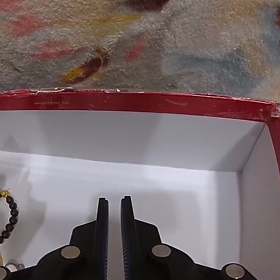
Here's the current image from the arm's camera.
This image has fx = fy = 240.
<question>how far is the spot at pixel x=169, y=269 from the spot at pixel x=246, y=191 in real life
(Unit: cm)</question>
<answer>13.9</answer>
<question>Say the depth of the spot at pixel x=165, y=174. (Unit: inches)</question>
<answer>8.3</answer>
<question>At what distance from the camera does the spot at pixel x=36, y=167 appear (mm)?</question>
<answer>228</answer>
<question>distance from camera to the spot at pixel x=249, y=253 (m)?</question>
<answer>0.147</answer>
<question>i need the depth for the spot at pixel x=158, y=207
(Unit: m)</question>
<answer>0.195</answer>
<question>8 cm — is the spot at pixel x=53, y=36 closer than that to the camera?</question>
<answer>no</answer>
